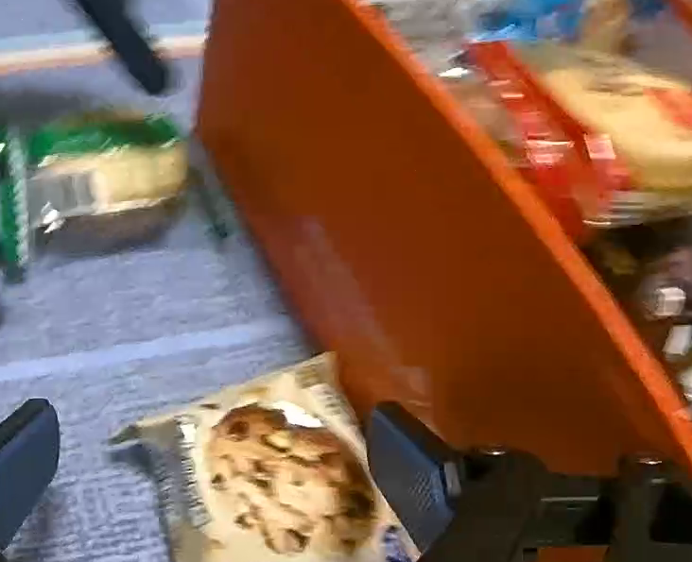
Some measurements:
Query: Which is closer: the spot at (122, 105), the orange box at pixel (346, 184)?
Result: The orange box at pixel (346, 184).
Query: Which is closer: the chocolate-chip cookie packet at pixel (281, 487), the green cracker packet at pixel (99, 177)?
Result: The chocolate-chip cookie packet.
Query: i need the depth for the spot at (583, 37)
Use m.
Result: 0.218 m.
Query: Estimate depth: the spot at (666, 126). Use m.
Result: 0.167 m.
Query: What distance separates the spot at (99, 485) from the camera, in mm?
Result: 177 mm.
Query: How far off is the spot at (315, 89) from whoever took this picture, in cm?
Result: 18.4 cm.
